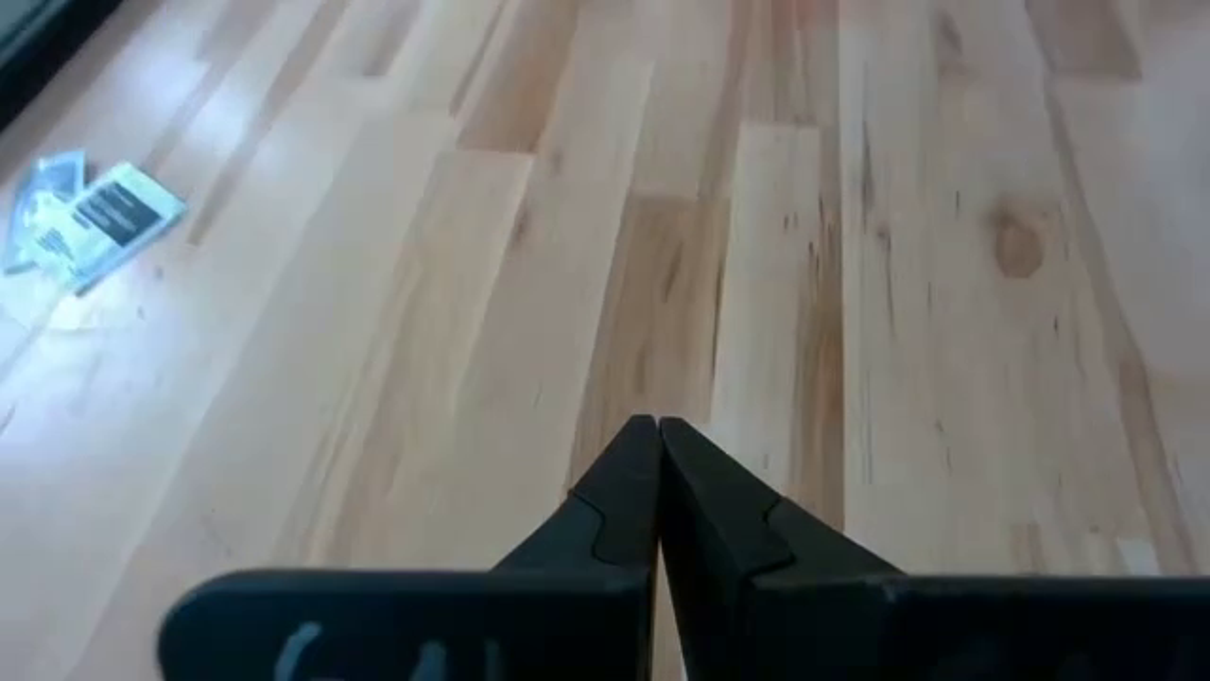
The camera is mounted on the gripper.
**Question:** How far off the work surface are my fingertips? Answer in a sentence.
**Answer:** To bring its tips level with the work surface, the hand must descend 8.9 cm.

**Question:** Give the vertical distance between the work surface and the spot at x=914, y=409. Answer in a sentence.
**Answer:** Relative to the work surface, the height of the spot at x=914, y=409 is 0.0 cm.

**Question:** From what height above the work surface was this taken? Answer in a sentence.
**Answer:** The lens's height over the work surface is 19.4 cm.

